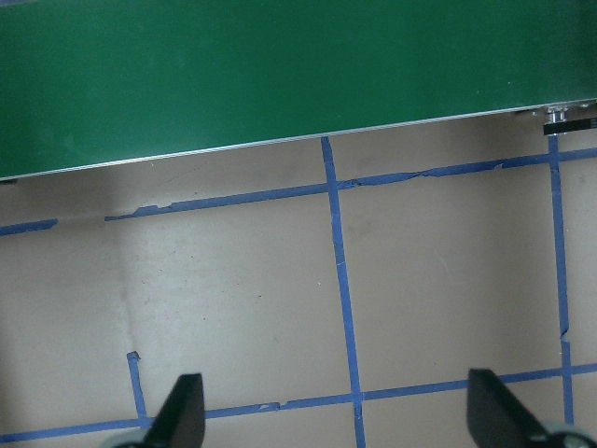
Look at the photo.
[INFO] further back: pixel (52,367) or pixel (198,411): pixel (52,367)
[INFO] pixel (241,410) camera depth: 49.7 cm
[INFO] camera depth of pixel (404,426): 49.8 cm
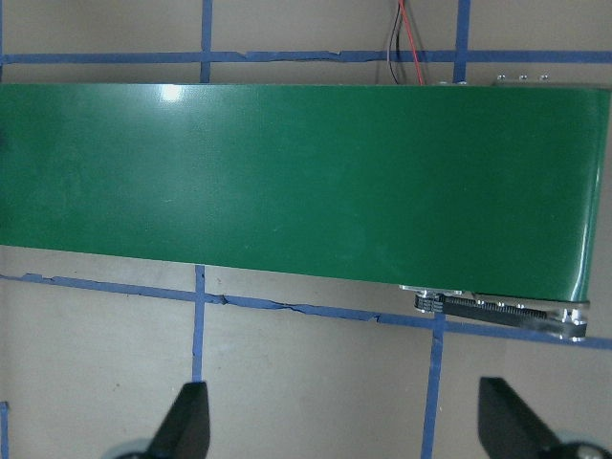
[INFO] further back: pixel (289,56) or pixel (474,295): pixel (289,56)
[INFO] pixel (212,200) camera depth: 36.8 cm
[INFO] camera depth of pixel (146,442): 49.1 cm
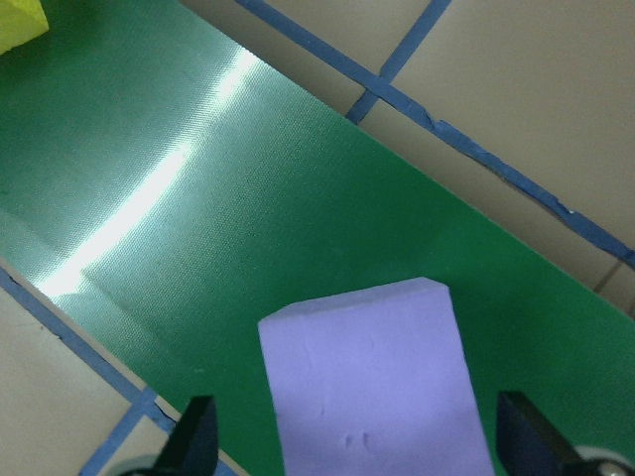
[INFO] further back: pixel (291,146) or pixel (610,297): pixel (610,297)
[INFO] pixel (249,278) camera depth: 20.5 cm
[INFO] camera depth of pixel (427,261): 19.6 cm
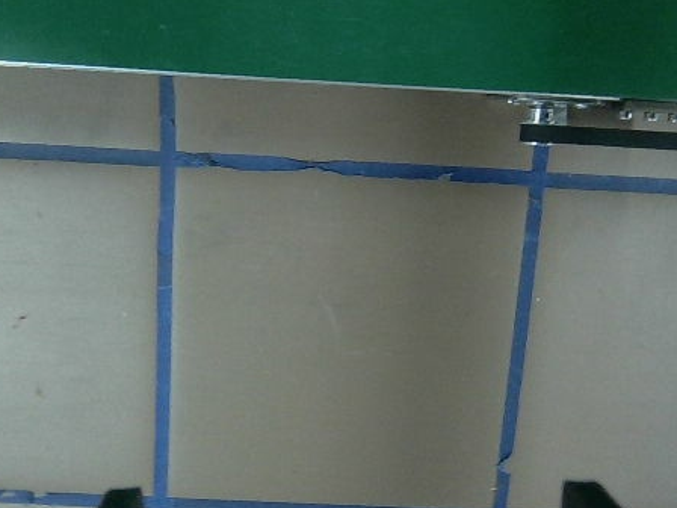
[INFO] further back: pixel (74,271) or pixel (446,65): pixel (74,271)
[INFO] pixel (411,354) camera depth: 48.1 cm
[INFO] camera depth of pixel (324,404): 48.3 cm
